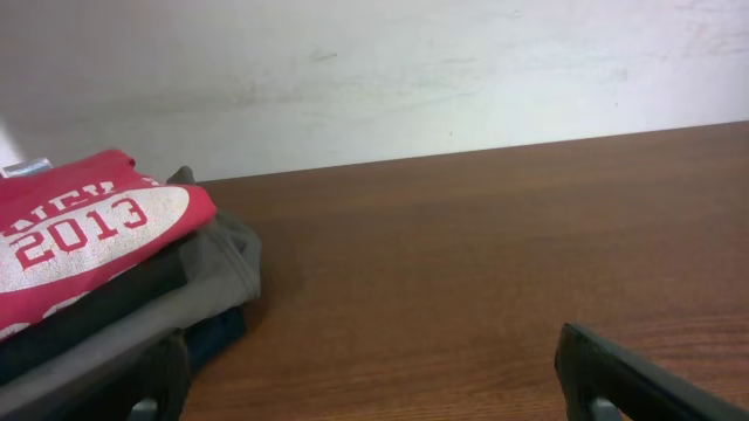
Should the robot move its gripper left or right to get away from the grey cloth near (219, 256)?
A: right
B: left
A: right
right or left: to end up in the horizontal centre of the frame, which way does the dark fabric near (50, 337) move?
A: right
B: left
A: right
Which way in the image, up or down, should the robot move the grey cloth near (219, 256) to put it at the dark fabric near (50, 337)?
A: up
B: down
B: down
